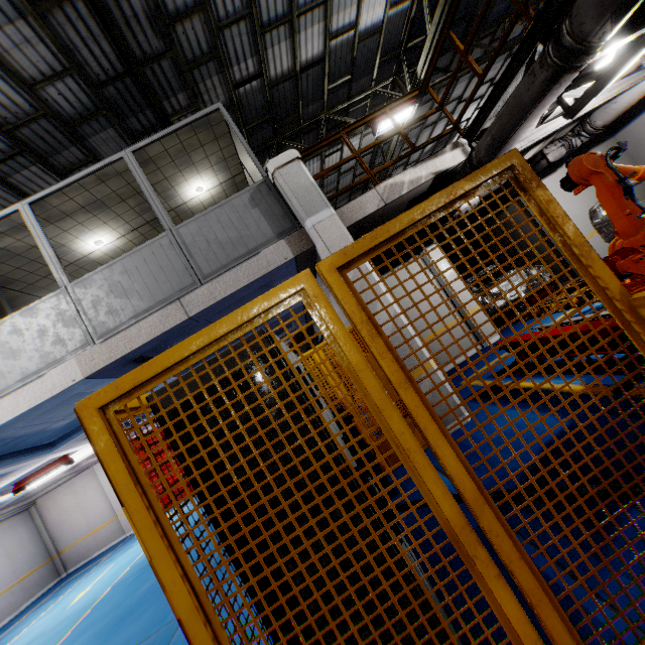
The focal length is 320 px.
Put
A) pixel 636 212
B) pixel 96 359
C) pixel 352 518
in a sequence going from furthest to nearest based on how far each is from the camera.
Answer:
pixel 96 359 > pixel 636 212 > pixel 352 518

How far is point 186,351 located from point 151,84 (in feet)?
28.5

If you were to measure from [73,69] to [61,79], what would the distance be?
0.33 metres

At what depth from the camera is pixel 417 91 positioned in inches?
247

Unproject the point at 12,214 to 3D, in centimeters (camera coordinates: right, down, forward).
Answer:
(-552, -193, 575)

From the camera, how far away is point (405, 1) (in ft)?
28.8

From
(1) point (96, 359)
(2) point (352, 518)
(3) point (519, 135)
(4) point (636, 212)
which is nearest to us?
(2) point (352, 518)

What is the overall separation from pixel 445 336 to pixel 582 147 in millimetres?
7641

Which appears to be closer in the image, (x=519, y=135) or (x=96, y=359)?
(x=519, y=135)

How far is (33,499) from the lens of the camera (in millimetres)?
15469

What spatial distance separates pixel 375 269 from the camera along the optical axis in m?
1.28

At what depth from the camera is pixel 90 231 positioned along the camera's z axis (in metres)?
7.10

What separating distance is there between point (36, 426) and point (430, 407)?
8515mm

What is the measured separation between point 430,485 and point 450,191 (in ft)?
3.67

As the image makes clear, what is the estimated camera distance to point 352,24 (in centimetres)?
857

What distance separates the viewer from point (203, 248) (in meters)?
5.68

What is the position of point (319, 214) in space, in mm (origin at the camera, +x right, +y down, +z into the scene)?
(-43, -1841, 5480)

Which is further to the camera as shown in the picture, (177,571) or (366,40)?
(366,40)

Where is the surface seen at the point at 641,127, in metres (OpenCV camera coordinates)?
(9.48, -5.80, 9.59)

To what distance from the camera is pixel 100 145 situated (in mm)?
7727

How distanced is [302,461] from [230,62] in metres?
9.49

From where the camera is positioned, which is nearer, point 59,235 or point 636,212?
point 636,212

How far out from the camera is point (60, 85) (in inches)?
246
